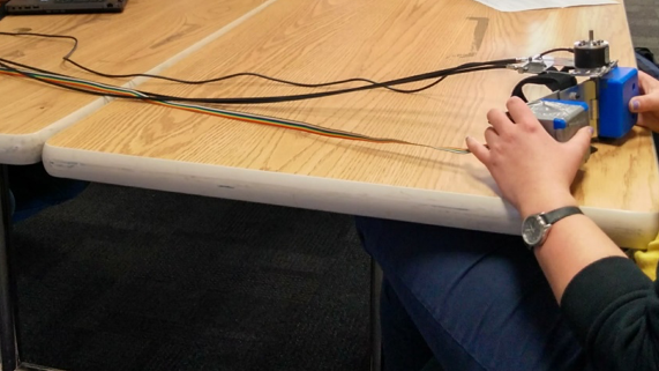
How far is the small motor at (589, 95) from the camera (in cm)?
100.7
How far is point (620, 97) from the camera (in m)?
1.00
